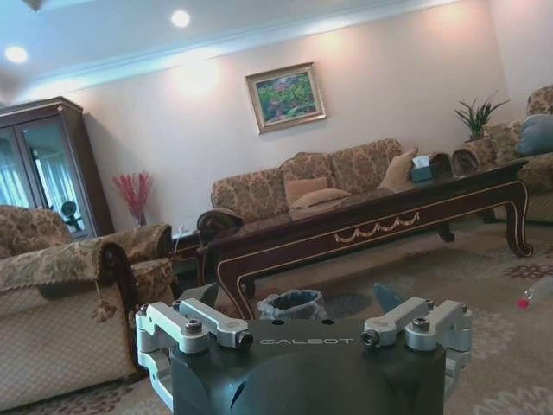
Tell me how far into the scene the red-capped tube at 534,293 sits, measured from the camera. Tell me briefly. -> Maybe 4.4 feet.
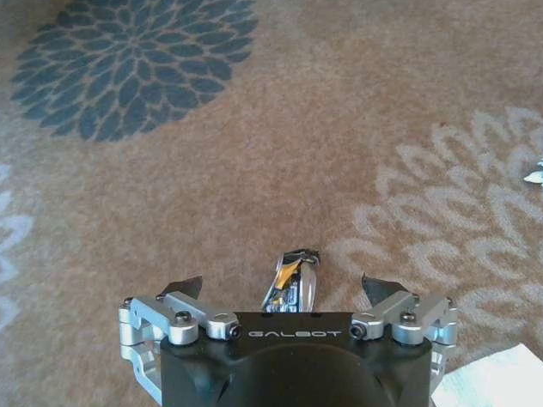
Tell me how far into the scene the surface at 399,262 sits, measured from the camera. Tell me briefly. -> Maybe 1.0 feet.
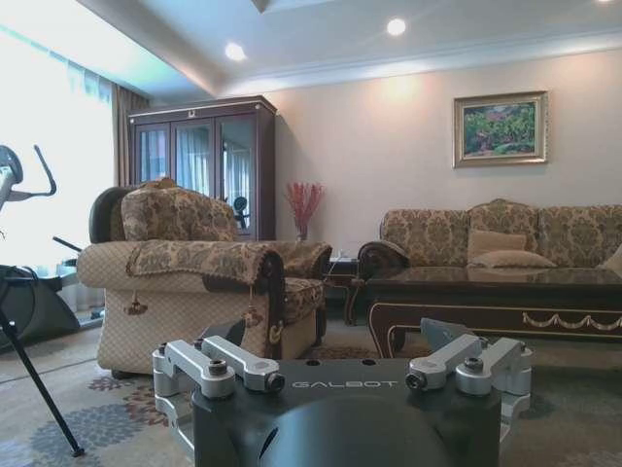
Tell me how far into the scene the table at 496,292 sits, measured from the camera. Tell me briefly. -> Maybe 5.0 feet.
